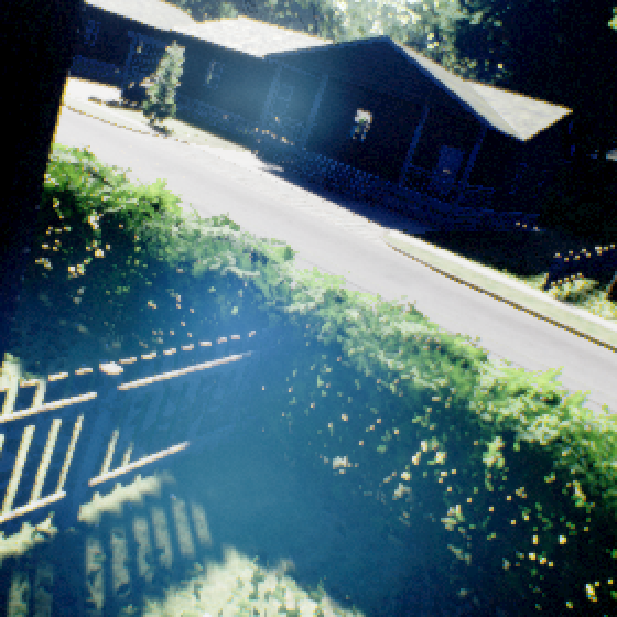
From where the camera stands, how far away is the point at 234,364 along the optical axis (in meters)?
6.61

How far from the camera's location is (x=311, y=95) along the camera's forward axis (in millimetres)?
36137

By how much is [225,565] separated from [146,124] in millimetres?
25999

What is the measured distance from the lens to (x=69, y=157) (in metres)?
9.04

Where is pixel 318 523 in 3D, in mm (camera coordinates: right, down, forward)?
(64, 1863, 6724)

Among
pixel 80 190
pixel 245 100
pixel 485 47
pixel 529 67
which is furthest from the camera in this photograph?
pixel 485 47

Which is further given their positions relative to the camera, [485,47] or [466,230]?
[485,47]

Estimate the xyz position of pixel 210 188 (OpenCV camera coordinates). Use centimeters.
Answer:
(-291, -359, 2030)

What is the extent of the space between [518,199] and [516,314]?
1939 centimetres

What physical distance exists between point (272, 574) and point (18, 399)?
251 cm

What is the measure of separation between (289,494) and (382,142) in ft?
97.1

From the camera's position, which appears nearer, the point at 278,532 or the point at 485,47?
the point at 278,532

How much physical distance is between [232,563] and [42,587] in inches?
58.3

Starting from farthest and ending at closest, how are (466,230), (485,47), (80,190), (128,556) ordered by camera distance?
(485,47), (466,230), (80,190), (128,556)

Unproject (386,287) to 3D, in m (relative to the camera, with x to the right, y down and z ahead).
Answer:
(1.72, -0.56, 16.13)

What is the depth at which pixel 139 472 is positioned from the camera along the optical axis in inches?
238

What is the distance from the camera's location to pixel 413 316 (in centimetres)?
723

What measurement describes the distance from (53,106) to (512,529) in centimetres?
472

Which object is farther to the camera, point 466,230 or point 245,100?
point 245,100

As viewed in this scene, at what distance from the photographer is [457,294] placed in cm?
1811

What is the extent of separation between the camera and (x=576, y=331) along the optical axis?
18344 millimetres

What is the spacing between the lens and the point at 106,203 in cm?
811

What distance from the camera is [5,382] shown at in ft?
22.8
